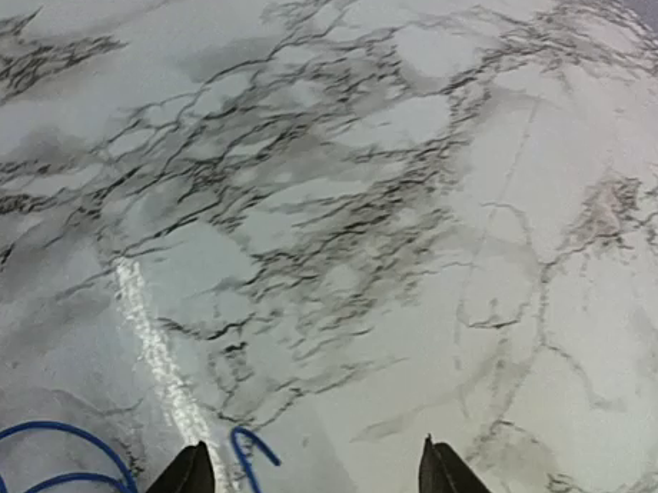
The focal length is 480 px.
Kindly provide the distance between the point at <226, 285> and the point at <159, 432>.
(a) 2.7 cm
(b) 5.3 cm
=> (b) 5.3 cm
Is the point at <439, 299> less than 30 cm out from the lens?
(a) No
(b) Yes
=> (b) Yes
Roughly how far is the point at <261, 246> from the point at <439, 299> in the actual scene?
(a) 7.0 cm
(b) 3.7 cm
=> (a) 7.0 cm
